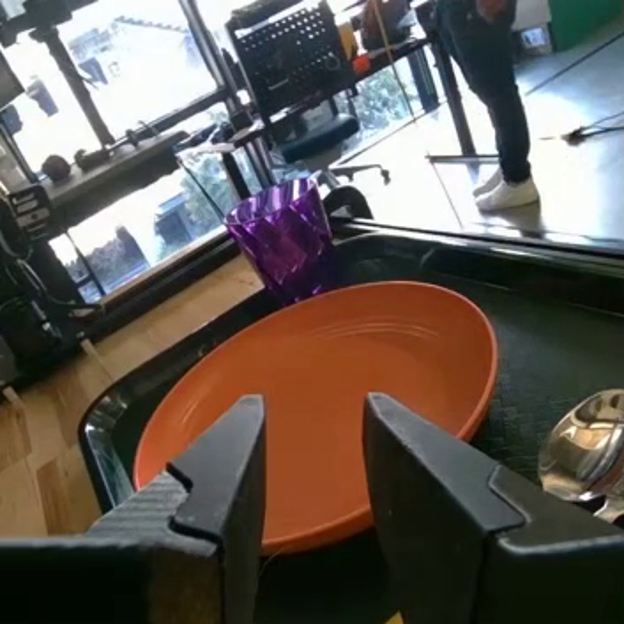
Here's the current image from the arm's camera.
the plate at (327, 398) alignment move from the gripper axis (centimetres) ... 3.4 to the right, 14.2 down
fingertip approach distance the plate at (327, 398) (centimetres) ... 27.1
